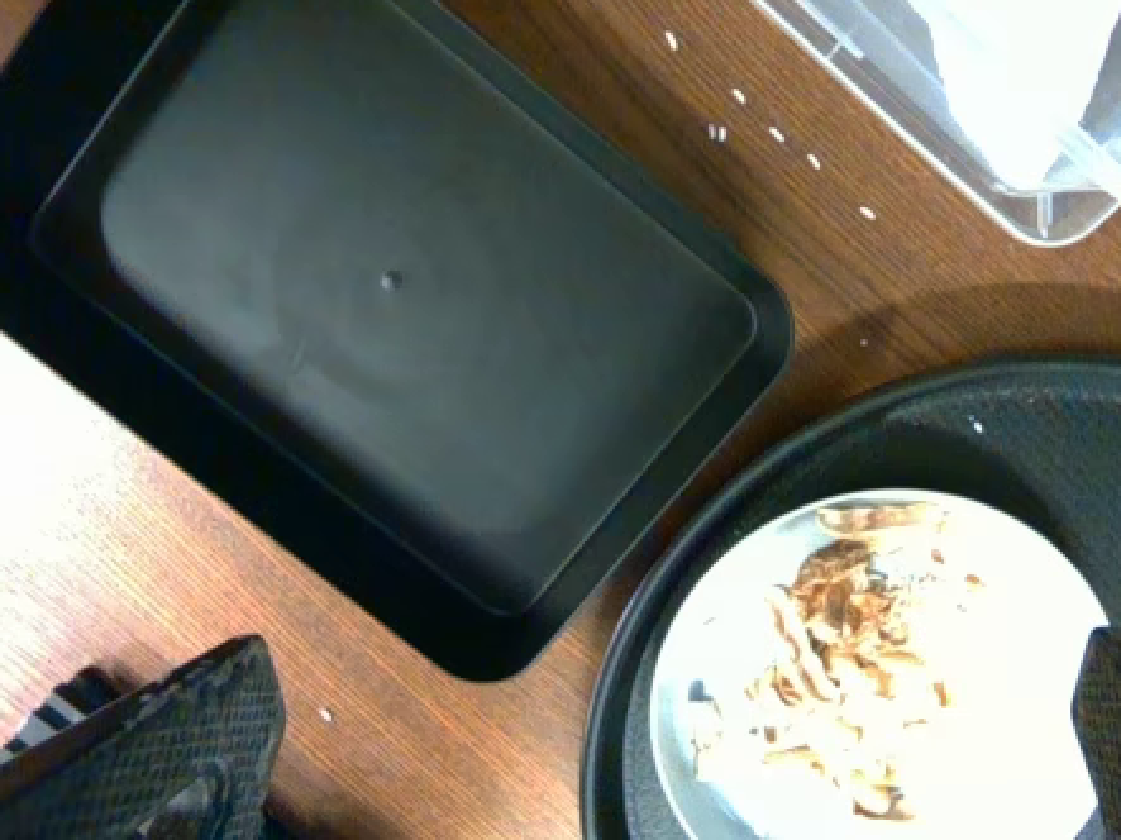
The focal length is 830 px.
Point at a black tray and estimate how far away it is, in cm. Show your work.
Position in the image: (274, 211)
Endpoints: (35, 22), (663, 505)
Size in pixels = √((663 - 35)² + (505 - 22)²) = 792 px
Real size ≈ 28.0 cm
Depth = focal length × real size / size in pixels = 830 × 28.0 / 792 = 29.3 cm
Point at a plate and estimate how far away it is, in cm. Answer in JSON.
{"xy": [1023, 621], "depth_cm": 33.2}
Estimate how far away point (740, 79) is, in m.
0.314
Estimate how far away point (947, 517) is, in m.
0.326
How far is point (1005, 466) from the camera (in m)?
0.330
